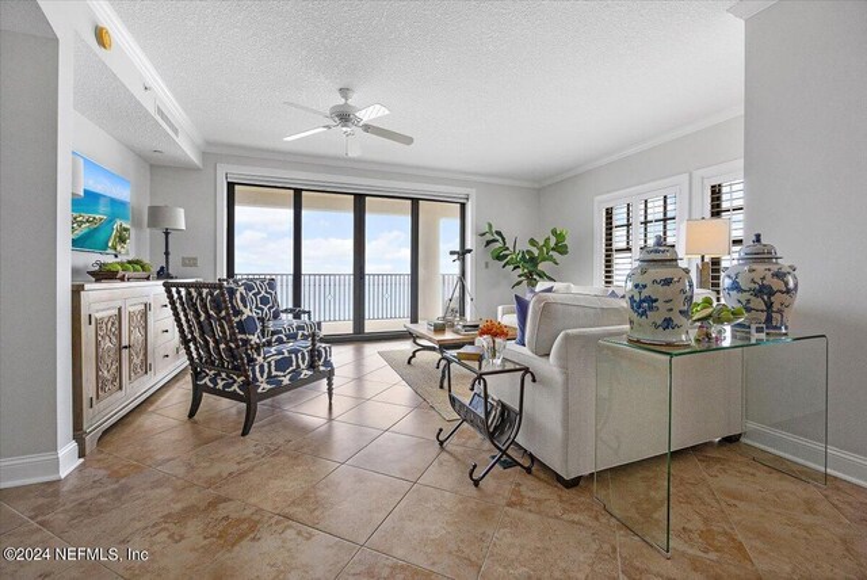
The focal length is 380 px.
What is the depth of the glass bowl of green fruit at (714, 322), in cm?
182.9
